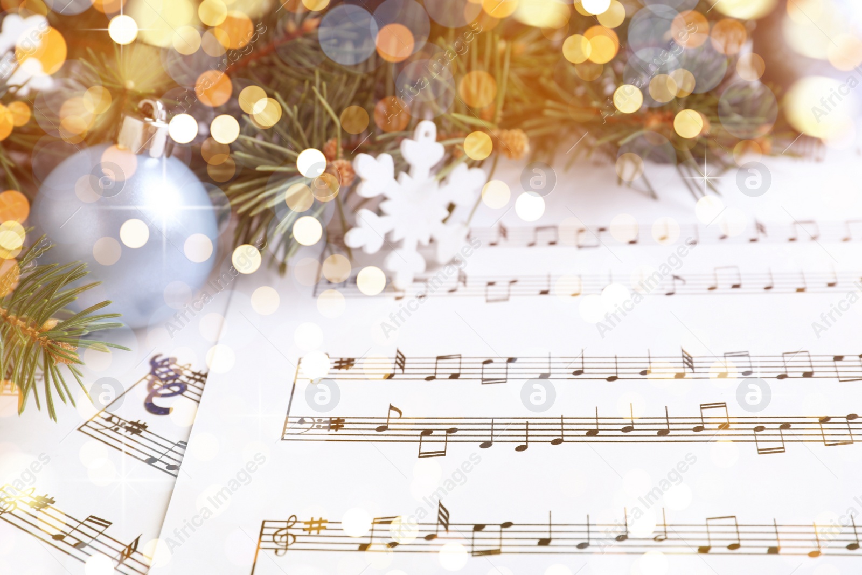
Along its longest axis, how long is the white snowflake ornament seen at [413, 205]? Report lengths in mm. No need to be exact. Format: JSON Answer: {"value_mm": 56}
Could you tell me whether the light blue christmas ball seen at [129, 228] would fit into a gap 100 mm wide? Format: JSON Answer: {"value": true}
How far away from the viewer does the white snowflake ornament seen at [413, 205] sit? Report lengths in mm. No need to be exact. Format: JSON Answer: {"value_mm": 292}
